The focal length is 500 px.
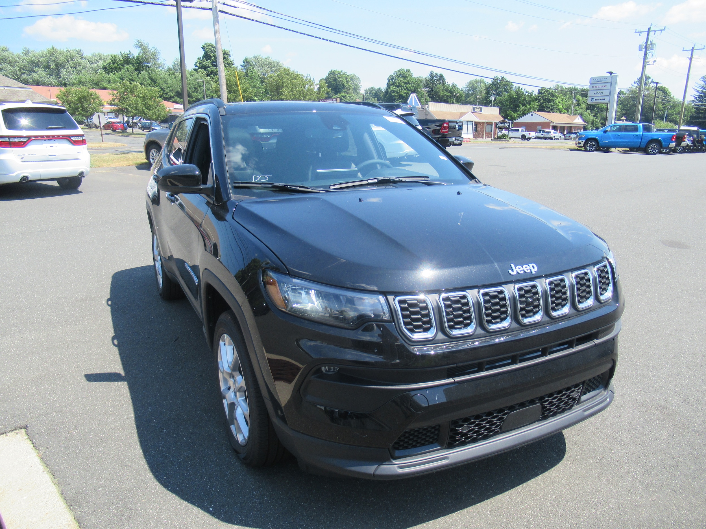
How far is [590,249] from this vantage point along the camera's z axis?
2.39 m

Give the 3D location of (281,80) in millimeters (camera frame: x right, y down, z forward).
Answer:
(-8185, -21219, 57656)

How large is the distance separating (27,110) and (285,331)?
38.3ft

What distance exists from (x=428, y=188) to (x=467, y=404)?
152 cm

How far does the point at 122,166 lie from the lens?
17.4 meters

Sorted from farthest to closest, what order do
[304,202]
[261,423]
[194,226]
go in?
[194,226]
[304,202]
[261,423]

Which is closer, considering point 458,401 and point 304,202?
point 458,401

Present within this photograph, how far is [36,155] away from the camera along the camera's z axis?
1080 cm

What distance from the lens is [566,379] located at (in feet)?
7.08

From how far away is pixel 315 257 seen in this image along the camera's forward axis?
206 centimetres

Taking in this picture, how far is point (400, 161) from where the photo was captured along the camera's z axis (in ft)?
11.7

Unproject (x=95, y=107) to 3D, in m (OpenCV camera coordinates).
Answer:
(-23.78, -14.56, 46.22)

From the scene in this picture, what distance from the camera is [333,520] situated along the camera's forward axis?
2.21m

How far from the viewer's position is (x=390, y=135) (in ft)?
12.5

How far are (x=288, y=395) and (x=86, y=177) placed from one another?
49.4ft

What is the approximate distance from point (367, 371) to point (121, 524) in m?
1.34

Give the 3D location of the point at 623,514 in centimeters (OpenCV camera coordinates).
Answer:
(121, 112, 223)

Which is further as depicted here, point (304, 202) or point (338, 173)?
point (338, 173)

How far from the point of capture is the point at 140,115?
145ft

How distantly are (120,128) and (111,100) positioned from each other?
5995mm

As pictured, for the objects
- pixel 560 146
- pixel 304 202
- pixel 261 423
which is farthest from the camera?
pixel 560 146

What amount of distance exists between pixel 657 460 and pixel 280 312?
2.11m

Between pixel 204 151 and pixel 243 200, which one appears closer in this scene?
pixel 243 200
